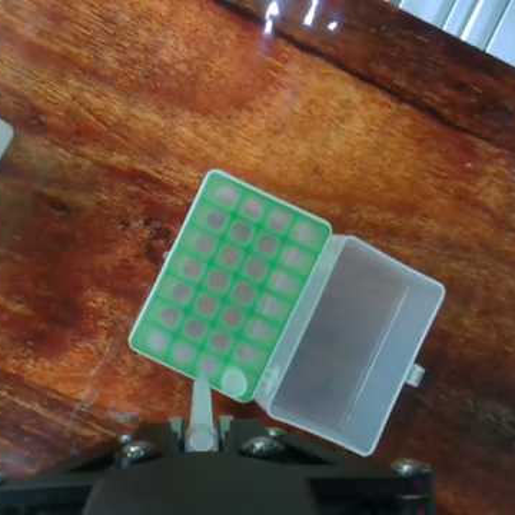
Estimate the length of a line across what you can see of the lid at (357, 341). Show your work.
Actual size: about 14.5 cm
Opposite edges: (314, 432), (396, 260)
Size in the image = sqrt((396 - 314)^2 + (432 - 260)^2) = 191 px
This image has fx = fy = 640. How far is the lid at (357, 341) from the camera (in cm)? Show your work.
Distance from the camera = focal length * actual size / size in the image = 640 * 14.5 / 191 = 48.6 cm
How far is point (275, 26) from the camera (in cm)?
52.6
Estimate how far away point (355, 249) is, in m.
0.493
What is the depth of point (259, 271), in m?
0.395
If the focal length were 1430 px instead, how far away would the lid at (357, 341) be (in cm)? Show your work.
Distance from the camera = focal length * actual size / size in the image = 1430 * 14.5 / 191 = 108.6 cm
